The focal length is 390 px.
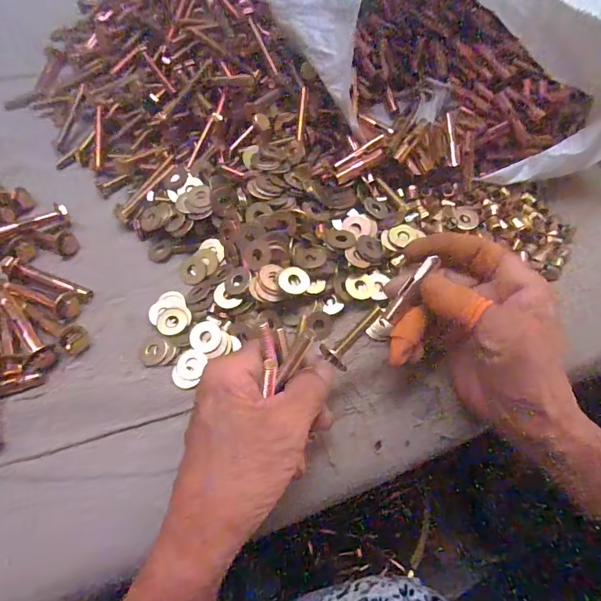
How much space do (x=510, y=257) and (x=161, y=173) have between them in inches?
10.49

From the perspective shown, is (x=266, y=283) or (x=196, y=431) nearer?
(x=196, y=431)

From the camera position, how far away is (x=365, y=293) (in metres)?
0.280

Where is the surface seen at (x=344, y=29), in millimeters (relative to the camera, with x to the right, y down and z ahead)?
(31, -189, 272)

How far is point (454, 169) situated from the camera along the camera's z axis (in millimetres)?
318

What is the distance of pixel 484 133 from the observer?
31.4cm

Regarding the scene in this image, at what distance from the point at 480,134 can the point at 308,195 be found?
0.493ft

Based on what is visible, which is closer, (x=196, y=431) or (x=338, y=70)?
(x=196, y=431)

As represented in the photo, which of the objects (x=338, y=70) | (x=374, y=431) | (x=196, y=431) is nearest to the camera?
(x=196, y=431)

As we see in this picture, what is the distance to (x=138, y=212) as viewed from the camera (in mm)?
311

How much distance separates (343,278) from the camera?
0.281 m

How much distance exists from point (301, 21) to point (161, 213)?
0.581 feet

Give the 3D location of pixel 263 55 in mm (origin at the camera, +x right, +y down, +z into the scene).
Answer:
(-31, -202, 322)

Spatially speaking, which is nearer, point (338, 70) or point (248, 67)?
point (338, 70)

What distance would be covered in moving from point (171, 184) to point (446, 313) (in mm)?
227

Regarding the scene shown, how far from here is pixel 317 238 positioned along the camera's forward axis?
28.3cm

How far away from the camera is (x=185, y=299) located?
11.26 inches

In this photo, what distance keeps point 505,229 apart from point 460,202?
4.1cm

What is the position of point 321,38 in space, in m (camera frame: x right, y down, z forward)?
(0.015, -0.191, 0.285)

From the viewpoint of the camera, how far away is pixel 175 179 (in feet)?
1.024

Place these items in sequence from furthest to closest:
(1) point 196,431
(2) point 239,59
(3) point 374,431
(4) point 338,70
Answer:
(2) point 239,59 > (4) point 338,70 > (3) point 374,431 > (1) point 196,431

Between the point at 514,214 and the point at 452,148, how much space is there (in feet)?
0.234

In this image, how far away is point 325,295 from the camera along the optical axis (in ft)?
0.898
